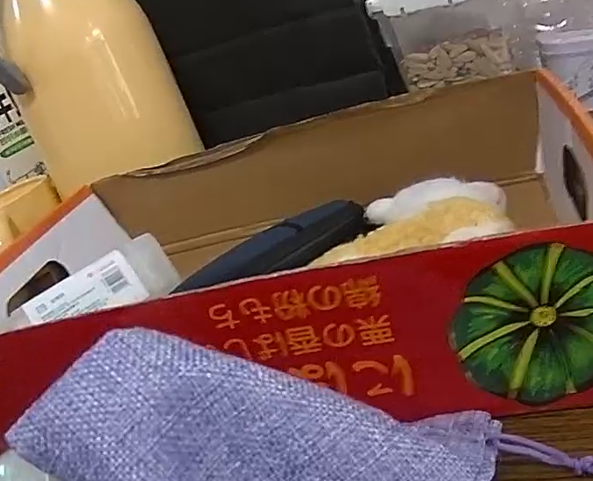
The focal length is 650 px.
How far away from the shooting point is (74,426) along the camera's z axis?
0.483 ft

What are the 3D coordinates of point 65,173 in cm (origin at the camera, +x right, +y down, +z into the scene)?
(-20.0, -6.4, 55.0)

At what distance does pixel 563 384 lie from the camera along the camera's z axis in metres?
0.205

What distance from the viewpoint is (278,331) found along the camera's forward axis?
0.719 ft

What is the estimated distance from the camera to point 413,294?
203 mm

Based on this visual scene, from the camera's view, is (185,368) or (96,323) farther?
(96,323)

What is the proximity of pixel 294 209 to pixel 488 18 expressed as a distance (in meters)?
0.243

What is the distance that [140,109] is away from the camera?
21.21 inches

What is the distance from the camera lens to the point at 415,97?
0.401m

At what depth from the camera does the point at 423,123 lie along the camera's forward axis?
405 millimetres

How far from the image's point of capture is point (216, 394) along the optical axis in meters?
0.158

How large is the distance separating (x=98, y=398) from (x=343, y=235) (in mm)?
180

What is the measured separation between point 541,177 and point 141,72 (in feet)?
1.087

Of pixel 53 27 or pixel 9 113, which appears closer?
pixel 53 27

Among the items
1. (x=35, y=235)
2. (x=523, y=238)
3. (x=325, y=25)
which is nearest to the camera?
(x=523, y=238)

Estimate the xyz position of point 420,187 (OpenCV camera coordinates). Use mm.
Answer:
(59, -26, 308)

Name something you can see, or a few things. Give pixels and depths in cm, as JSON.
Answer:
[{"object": "red cardboard box", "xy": [292, 350], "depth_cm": 22.2}, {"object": "purple drawstring pouch", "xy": [230, 448], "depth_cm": 15.2}]

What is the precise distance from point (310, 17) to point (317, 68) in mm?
49
